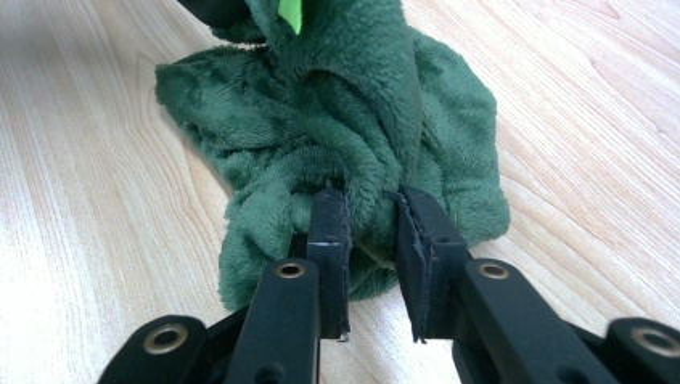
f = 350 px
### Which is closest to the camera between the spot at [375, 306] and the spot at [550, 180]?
the spot at [375, 306]

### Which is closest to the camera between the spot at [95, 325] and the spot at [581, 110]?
the spot at [95, 325]

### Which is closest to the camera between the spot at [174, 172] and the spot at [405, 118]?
the spot at [405, 118]

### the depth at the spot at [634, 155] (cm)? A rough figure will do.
about 18 cm

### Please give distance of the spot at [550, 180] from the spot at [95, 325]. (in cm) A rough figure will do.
about 21 cm

